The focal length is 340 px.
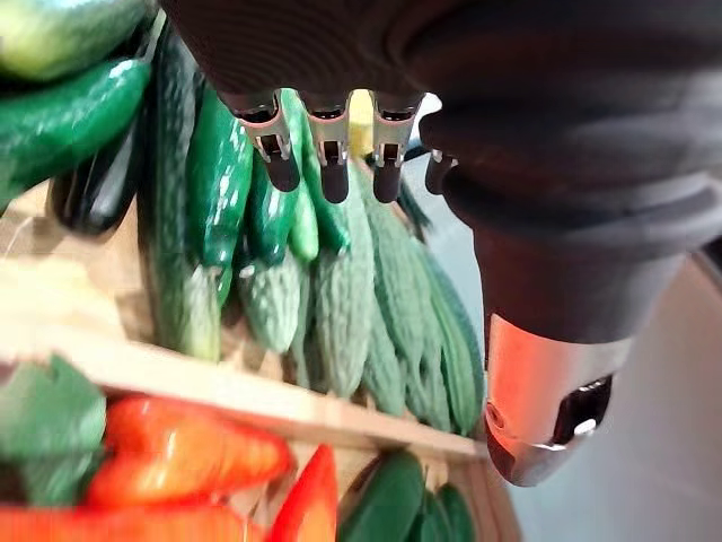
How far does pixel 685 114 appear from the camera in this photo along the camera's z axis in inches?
1.78

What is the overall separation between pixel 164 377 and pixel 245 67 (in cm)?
13.0

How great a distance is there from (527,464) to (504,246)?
7.2 centimetres

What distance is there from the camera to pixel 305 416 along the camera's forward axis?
0.222 m

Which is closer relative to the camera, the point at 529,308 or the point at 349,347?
the point at 529,308

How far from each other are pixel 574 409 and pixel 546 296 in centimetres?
3.6

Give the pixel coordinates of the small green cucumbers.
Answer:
[216, 181]

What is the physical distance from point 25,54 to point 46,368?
0.130 metres

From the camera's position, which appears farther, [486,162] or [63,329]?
[63,329]

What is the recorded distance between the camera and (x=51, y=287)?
0.152 metres

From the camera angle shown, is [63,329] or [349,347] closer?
[63,329]

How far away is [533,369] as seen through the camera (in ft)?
0.261

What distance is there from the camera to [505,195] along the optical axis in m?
0.060

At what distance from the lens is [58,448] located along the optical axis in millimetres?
107

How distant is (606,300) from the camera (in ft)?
0.207

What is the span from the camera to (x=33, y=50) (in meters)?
0.139

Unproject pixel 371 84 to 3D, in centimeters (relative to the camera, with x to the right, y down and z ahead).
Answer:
(0.0, -4.4, 7.6)

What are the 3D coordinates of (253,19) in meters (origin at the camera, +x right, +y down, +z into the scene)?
(-0.021, -0.047, 0.061)
